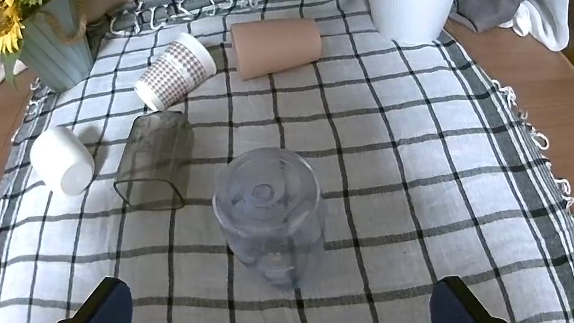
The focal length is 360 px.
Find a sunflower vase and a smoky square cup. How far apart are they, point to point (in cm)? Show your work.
Sunflower vase: at (57, 46), depth ~ 45.7 cm
Smoky square cup: at (156, 168), depth ~ 36.8 cm
Offset across the image ~ 28.4 cm
Depth offset = 45.7 - 36.8 = 8.9 cm
Total distance = sqrt(offset across the image**2 + depth offset**2) = sqrt(28.4**2 + 8.9**2) = 29.8 cm
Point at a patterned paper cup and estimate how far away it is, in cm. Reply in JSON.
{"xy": [174, 77], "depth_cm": 42.1}
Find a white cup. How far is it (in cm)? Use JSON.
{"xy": [62, 159], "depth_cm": 35.4}
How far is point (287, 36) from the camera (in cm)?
42.0
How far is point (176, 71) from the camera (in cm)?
42.0
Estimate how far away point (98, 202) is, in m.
0.381
